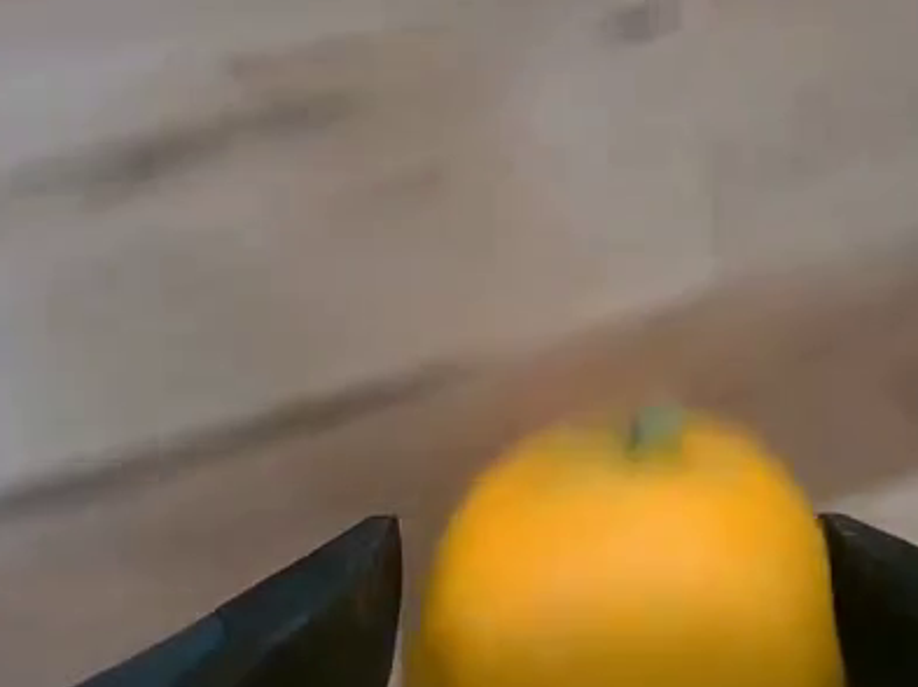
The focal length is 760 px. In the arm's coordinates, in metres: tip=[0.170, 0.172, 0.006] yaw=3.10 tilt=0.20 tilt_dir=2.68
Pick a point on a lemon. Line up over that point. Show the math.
Lemon: at (466, 627)
Spot straight below the gripper: (618, 546)
Error right in the image ≈ -0.023 m
Error up in the image ≈ 0.004 m
Image right, in the arm's axes = (cos(yaw), sin(yaw)) = (cos(3.10), sin(3.10)) = (-0.999, 0.042)
Image up, in the arm's axes = (-sin(yaw), cos(yaw)) = (-0.042, -0.999)
Move = error right × image right + error up × image up = -0.023 × (-0.999, 0.042) + 0.004 × (-0.042, -0.999) = (0.023, -0.005) m
New position = tip + move = (0.170, 0.172) + (0.023, -0.005) = (0.193, 0.167) m
Length of the move = √(0.023² + (-0.005)²) = 0.024 m
Lined up to begin with (within 0.02 m)? 0.024 ≥ 0.02, so no
